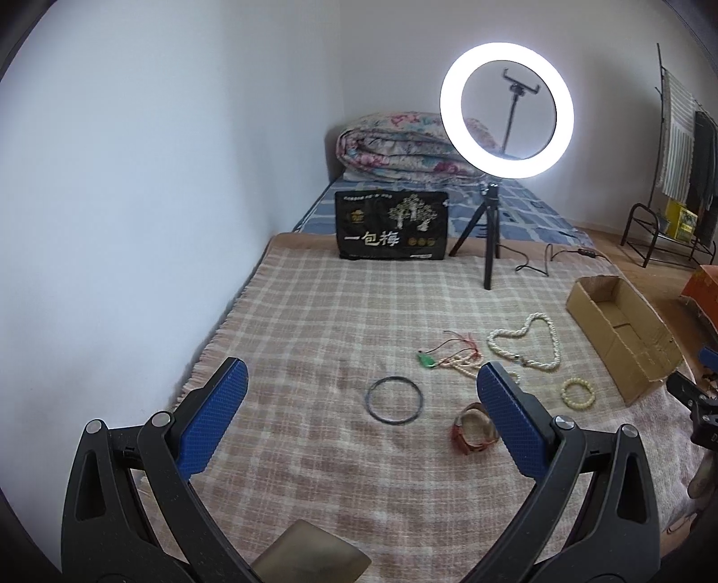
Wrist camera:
Where along the depth axis is the point at (151, 204), counting from the camera?
A. 27.2 cm
B. 14.8 cm
C. 50.2 cm
D. 92.7 cm
A
If you measured straight from the point at (474, 254) to the point at (151, 204) with a ruler, what would you get?
A. 119.9 cm
B. 62.9 cm
C. 33.0 cm
B
What's the z-distance of the point at (308, 397) from the camera?
A. 90.1 cm
B. 32.4 cm
C. 54.0 cm
D. 150.2 cm
B
